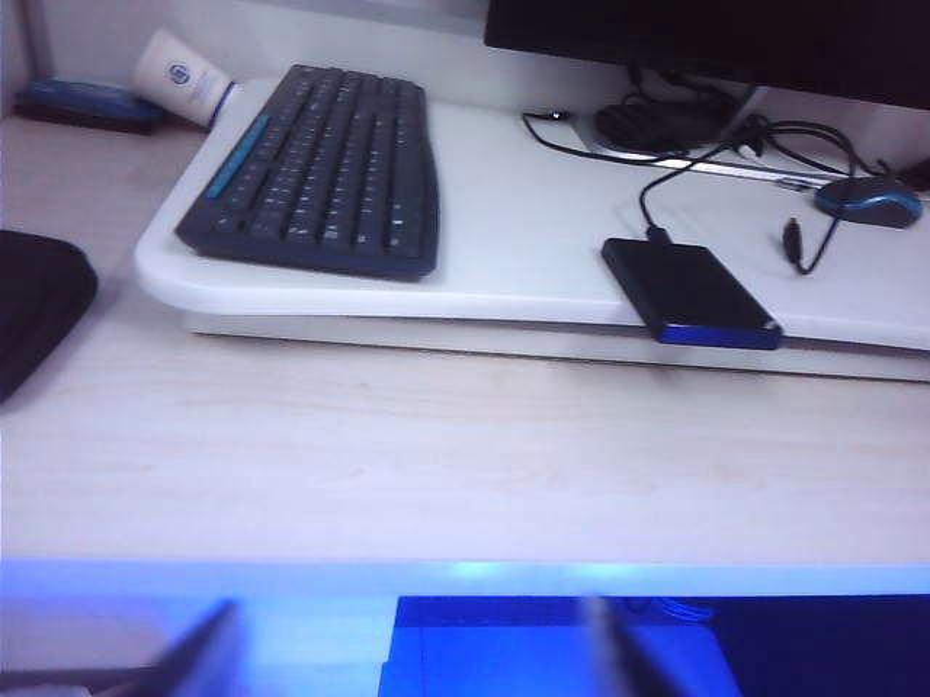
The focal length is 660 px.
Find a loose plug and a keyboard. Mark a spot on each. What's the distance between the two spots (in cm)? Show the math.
Loose plug: pixel (792, 240), depth ≈ 56.1 cm
Keyboard: pixel (321, 174), depth ≈ 48.6 cm
Difference in the image plane ≈ 38.2 cm
Depth difference = 56.1 − 48.6 = 7.5 cm
Distance = √(difference in the image plane² + depth difference²) = √(38.2² + 7.5²) = 38.9 cm
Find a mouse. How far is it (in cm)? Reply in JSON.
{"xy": [868, 198], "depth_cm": 65.1}
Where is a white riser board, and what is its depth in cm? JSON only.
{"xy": [509, 234], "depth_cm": 49.6}
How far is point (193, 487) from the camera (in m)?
0.317
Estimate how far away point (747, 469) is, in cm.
39.6
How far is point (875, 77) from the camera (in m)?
0.717
